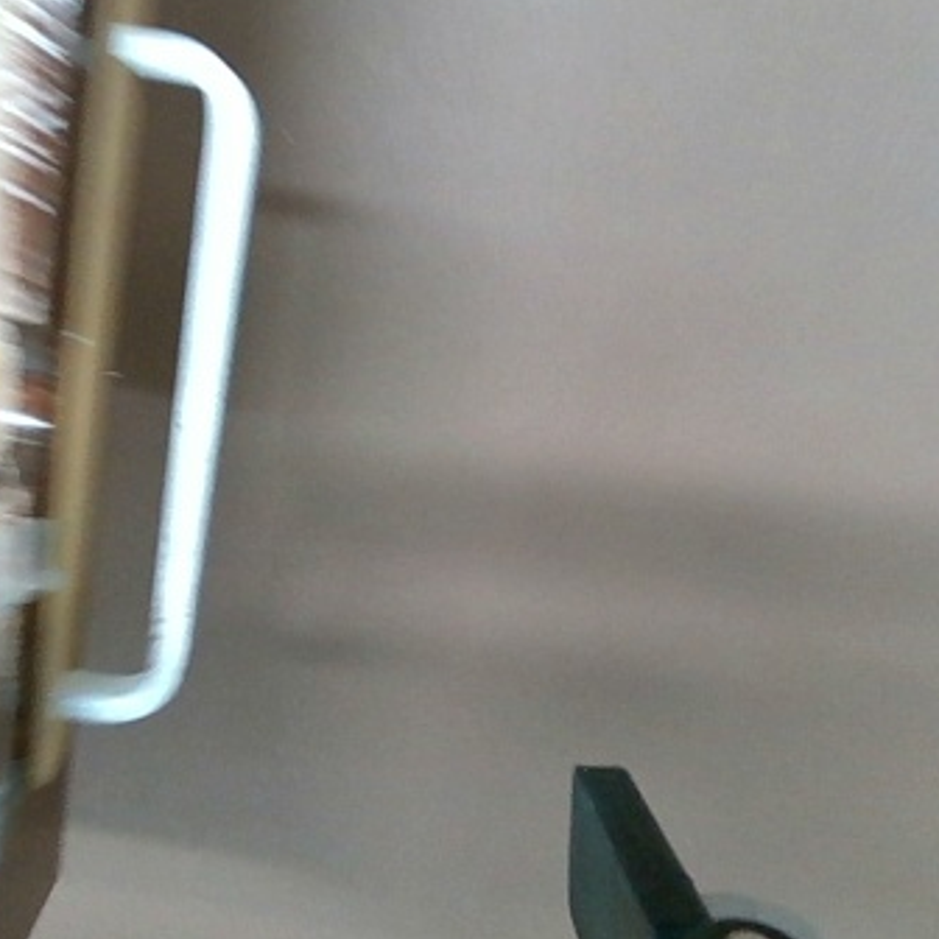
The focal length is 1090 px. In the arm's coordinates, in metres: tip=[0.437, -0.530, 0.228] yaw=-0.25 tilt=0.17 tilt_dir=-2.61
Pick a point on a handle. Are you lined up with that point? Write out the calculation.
Handle: pixel (213, 269)
Going straight down, the gripper lands at: (376, 413)
Gap right in the image ≈ -0.026 m
Gap up in the image ≈ 0.069 m
Image right, in the arm's axes = (cos(yaw), sin(yaw)) = (cos(-0.25), sin(-0.25)) = (0.969, -0.247)
Image up, in the arm's axes = (-sin(yaw), cos(yaw)) = (0.247, 0.969)
Move = gap right · image right + gap up · image up = -0.026 · (0.969, -0.247) + 0.069 · (0.247, 0.969) = (-0.008, 0.073) m
Goal = tip + move = (0.437, -0.530) + (-0.008, 0.073) = (0.429, -0.457) m
Distance to move = √((-0.008)² + 0.073²) = 0.073 m
Lined up (within 0.02 m)? 0.073 ≥ 0.02, so no
